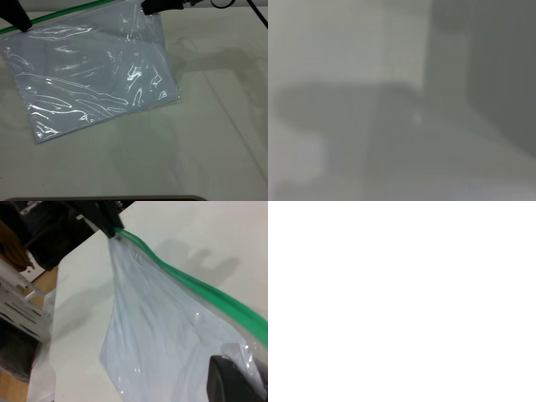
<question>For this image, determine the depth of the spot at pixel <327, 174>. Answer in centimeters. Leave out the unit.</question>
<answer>27.3</answer>
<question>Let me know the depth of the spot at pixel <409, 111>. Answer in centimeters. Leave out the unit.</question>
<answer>27.7</answer>
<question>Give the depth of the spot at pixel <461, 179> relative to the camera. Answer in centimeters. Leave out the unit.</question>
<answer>28.3</answer>
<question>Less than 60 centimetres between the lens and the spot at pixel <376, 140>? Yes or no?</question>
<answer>yes</answer>
